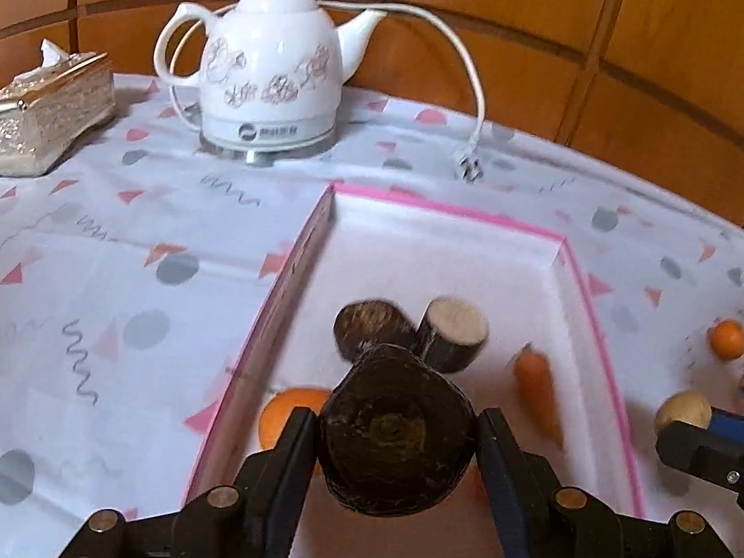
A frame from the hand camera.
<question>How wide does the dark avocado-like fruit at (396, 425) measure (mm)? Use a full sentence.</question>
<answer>The real-world width of the dark avocado-like fruit at (396, 425) is close to 44 mm.</answer>
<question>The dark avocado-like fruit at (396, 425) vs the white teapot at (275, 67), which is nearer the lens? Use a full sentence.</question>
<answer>The nearer to the camera, of the dark avocado-like fruit at (396, 425) and the white teapot at (275, 67), is the dark avocado-like fruit.</answer>
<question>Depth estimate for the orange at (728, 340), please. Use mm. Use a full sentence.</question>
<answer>The distance from the camera to the orange at (728, 340) is 289 mm.</answer>
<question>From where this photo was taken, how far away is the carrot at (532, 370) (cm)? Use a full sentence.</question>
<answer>The distance between the lens and the carrot at (532, 370) is 21.6 cm.</answer>
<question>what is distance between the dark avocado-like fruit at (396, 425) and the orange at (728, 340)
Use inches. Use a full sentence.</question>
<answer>The actual distance between the dark avocado-like fruit at (396, 425) and the orange at (728, 340) is close to 13.9 in.</answer>
